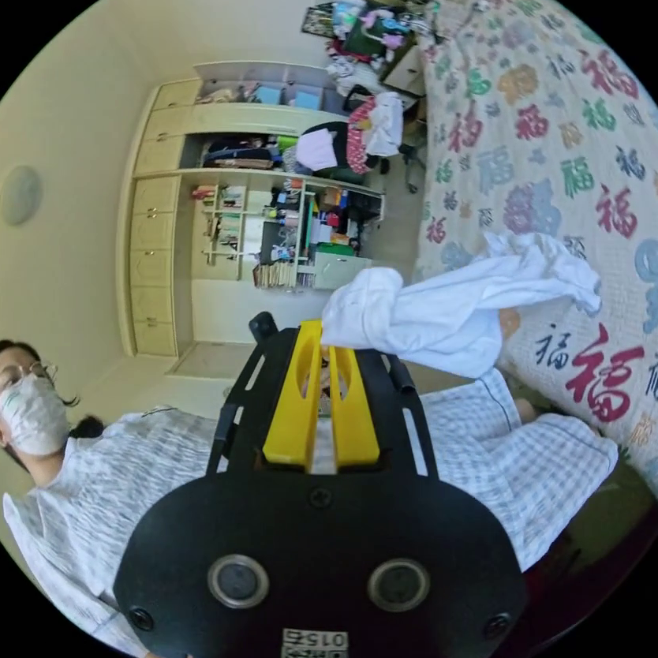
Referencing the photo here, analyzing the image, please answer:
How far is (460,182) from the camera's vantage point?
0.568 metres

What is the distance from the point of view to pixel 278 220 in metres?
2.133

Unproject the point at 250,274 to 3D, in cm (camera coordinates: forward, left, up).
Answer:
(246.5, 92.3, 64.3)

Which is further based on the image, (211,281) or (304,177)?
(211,281)

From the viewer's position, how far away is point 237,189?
2046 mm

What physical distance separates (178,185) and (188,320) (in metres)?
1.549

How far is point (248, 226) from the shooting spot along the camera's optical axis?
2240mm

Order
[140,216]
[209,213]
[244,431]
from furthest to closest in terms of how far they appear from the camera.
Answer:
1. [209,213]
2. [140,216]
3. [244,431]

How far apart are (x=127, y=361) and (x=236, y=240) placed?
189.9cm

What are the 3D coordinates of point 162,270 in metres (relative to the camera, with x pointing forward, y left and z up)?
(1.842, 1.704, 0.597)

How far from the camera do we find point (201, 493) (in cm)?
4.1

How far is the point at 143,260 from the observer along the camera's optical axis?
5.779ft

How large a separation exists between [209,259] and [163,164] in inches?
46.46

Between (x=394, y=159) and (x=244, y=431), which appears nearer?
(x=244, y=431)

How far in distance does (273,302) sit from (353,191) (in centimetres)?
154.3

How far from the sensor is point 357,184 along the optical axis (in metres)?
2.071

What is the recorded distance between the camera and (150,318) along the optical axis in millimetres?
1964

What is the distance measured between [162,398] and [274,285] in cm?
148.0

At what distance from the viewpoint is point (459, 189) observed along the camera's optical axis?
57.9 centimetres

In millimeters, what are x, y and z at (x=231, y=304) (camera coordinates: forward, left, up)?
(2560, 1197, 303)

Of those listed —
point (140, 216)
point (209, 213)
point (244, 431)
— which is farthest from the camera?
point (209, 213)

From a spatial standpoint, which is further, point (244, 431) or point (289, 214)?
point (289, 214)

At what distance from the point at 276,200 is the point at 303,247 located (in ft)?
2.076
